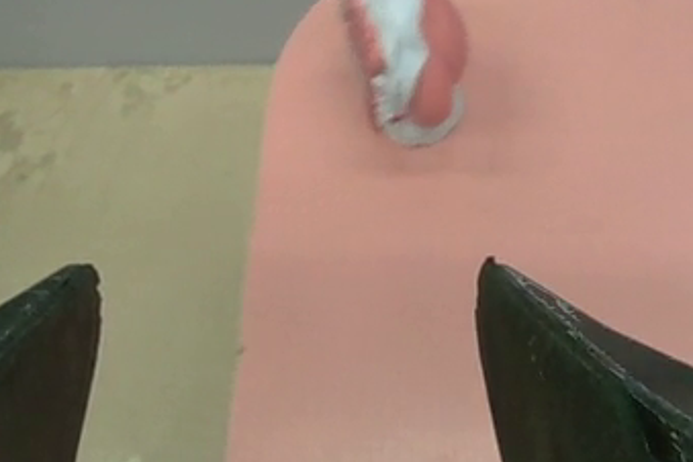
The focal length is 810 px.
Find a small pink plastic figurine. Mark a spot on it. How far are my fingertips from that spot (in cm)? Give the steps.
Where the fingertips would meet: pixel (284, 277), depth ≈ 14.9 cm
Small pink plastic figurine: pixel (405, 29), depth ≈ 24.5 cm
Ahead = object depth - fingertip depth = 24.5 - 14.9 = 9.6 cm
Right of the fingertips ≈ 3.6 cm
Down from the fingertips ≈ -6.4 cm
Straight-line distance = sqrt(ahead^2 + right^2 + down^2) = sqrt(9.6^2 + 3.6^2 + (-6.4)^2) = 12.1 cm
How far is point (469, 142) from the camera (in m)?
0.288
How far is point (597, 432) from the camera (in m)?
0.090
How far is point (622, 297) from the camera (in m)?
0.252
